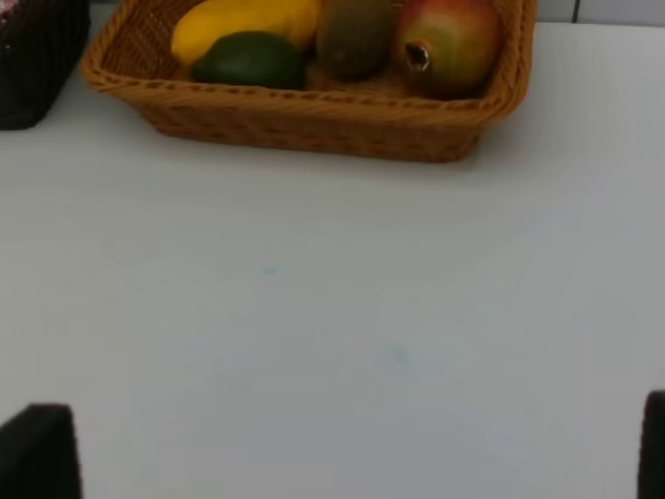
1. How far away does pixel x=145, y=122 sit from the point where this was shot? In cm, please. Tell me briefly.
61.4 cm, roughly.
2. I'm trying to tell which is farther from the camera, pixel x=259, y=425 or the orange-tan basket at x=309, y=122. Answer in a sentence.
The orange-tan basket at x=309, y=122 is the farther one.
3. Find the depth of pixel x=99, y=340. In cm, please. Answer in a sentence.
I'd say 47.7 cm.
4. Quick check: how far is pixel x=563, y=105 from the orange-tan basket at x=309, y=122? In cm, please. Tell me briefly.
Roughly 19.1 cm.
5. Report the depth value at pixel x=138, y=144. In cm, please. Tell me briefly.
59.7 cm from the camera.
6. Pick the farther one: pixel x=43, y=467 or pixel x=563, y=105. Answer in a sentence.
Pixel x=563, y=105, it's more distant.
